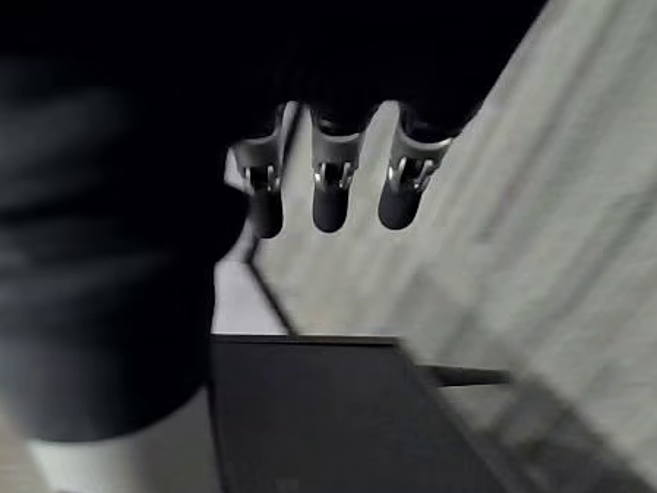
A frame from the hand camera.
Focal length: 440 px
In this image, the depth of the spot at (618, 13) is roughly 64.0 cm.
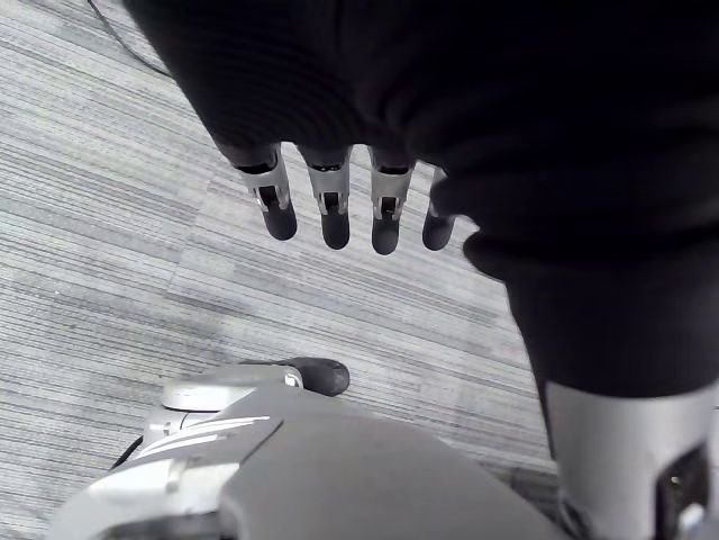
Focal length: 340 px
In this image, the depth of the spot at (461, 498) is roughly 7.4 cm.
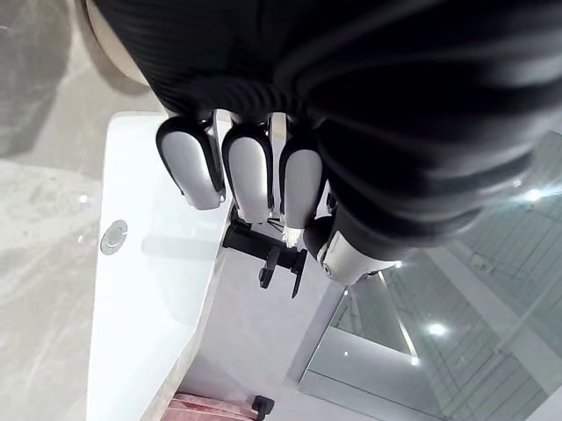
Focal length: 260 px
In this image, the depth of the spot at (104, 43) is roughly 11.0 cm.
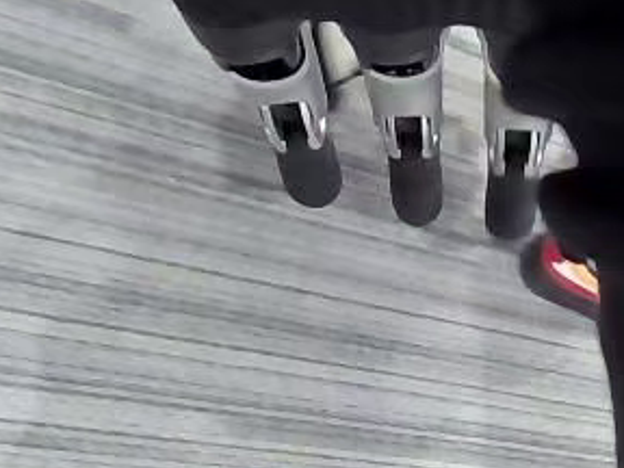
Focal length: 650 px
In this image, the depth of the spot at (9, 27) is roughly 61.2 cm.
